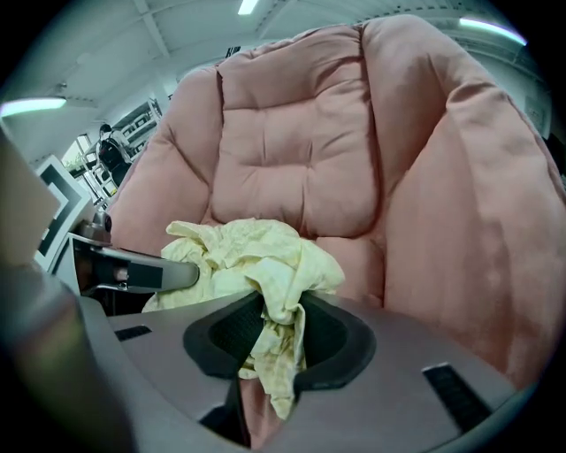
Is the spot at 281,167 farther from the camera than the spot at 379,165? Yes.
What's the distance from my viewpoint to the spot at 291,224? In centimeters, please. 25.3
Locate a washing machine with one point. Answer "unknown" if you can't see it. unknown
Locate the seat with one point. Answer "unknown" if you can't see it. 358,257
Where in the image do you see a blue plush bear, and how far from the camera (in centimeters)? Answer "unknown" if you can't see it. unknown
